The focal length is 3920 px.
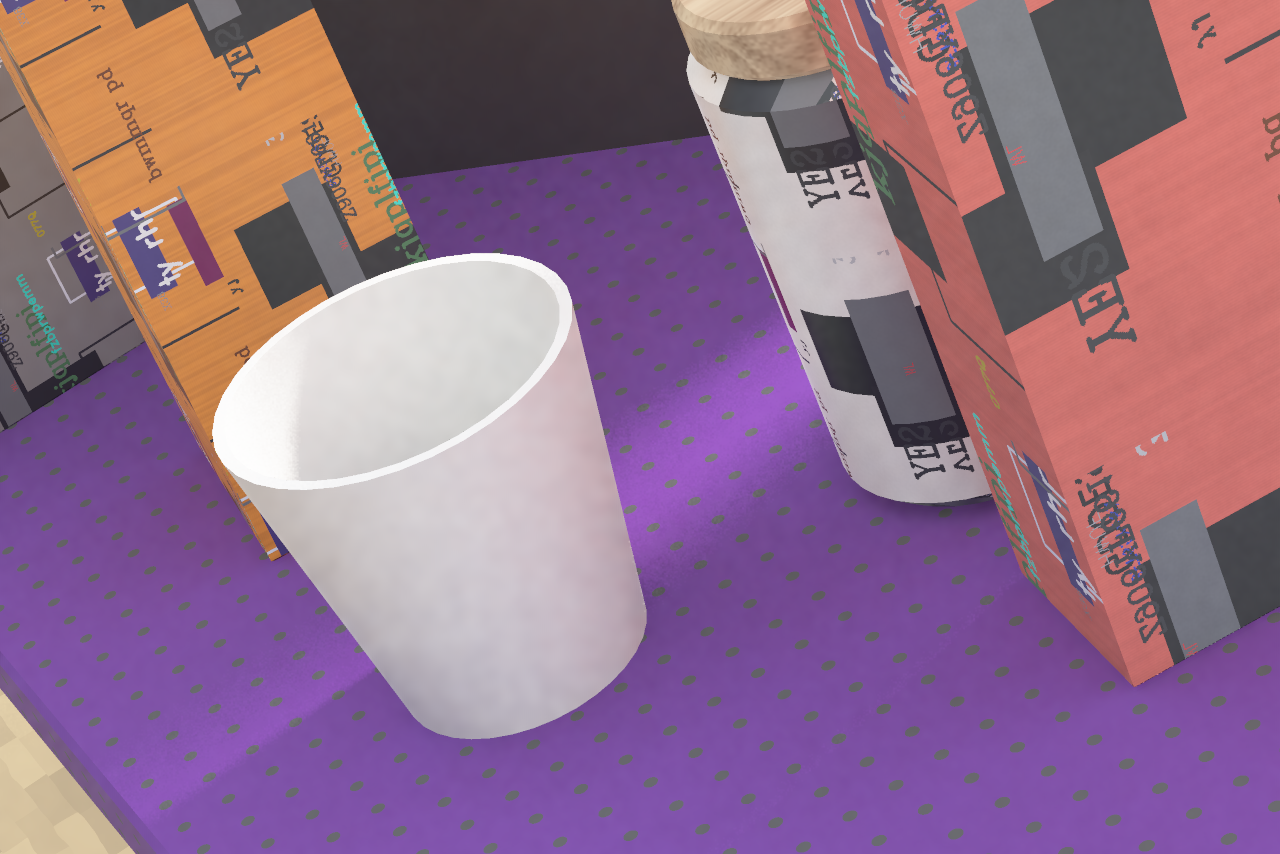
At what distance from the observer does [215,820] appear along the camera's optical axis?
0.911 m

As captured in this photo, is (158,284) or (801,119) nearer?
(801,119)

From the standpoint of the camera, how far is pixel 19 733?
2.155 metres

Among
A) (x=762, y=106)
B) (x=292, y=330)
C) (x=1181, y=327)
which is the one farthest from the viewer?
(x=292, y=330)

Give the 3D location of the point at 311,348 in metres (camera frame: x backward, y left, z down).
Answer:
(-0.912, 0.076, -0.018)

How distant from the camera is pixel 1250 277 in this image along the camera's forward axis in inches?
31.40

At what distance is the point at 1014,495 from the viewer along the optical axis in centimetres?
84.6

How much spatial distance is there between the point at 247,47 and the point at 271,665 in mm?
150

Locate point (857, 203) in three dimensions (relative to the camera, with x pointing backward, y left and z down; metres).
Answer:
(-0.855, -0.047, -0.049)

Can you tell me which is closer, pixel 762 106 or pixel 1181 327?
pixel 1181 327

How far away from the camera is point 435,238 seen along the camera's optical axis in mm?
1102

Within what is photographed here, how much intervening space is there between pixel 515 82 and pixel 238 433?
0.243m

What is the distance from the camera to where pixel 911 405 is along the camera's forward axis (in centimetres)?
88.6

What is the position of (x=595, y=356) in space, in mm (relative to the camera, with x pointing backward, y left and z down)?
(-1020, 12, -18)

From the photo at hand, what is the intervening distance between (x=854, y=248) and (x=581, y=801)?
136mm

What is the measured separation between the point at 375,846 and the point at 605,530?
0.288 ft

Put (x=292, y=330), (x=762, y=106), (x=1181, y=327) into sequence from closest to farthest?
(x=1181, y=327), (x=762, y=106), (x=292, y=330)

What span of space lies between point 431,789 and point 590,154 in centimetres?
27.3

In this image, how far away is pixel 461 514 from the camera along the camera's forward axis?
2.798ft

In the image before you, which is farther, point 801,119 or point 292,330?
point 292,330

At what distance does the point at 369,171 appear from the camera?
0.958 m

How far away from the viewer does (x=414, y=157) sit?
113.3 cm

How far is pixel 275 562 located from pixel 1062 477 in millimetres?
263
